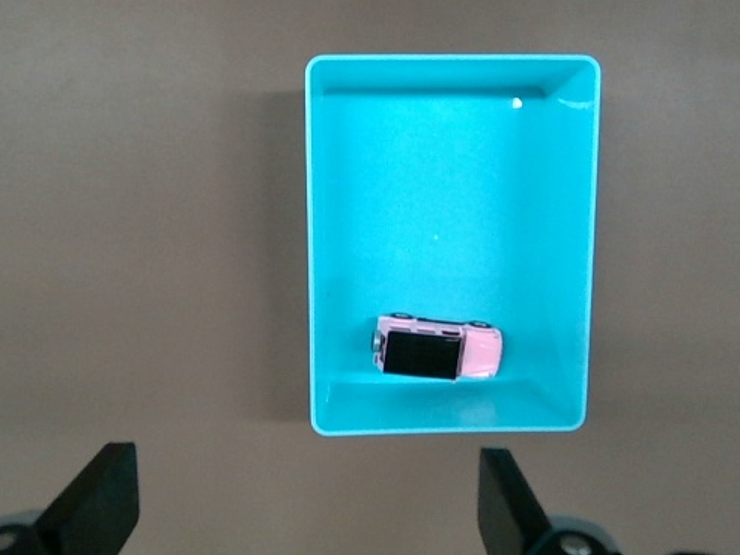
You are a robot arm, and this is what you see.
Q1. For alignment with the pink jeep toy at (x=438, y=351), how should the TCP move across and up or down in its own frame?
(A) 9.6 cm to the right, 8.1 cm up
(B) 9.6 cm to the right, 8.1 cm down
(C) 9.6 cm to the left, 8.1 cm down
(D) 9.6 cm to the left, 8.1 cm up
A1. B

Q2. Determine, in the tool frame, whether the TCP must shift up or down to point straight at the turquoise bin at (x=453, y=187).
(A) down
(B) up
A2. B

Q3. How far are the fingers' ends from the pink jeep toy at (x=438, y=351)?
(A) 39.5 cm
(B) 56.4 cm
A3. A

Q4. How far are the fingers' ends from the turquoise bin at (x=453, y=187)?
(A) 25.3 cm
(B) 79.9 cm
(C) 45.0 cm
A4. C

